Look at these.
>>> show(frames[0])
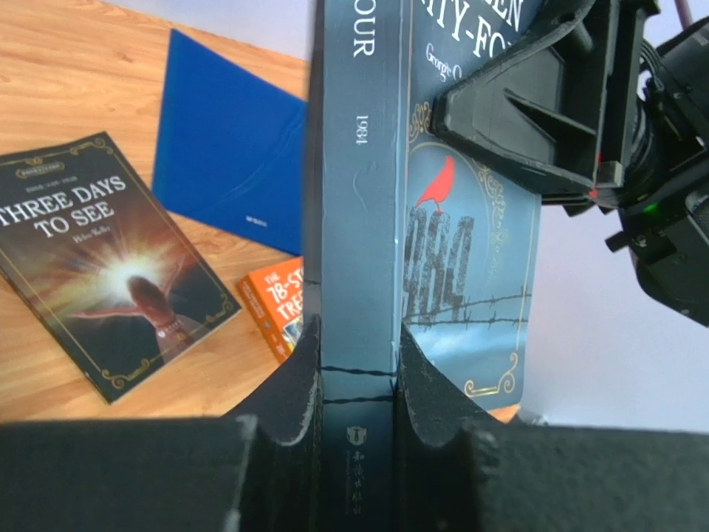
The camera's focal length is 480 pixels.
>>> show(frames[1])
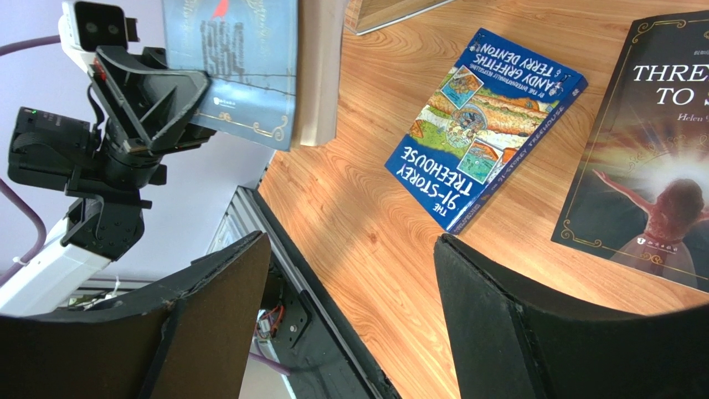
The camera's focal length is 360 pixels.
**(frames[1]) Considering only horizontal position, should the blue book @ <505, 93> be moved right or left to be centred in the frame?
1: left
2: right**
1

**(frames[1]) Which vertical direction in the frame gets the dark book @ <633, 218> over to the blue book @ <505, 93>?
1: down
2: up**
2

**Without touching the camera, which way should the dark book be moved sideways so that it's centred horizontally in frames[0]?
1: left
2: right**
2

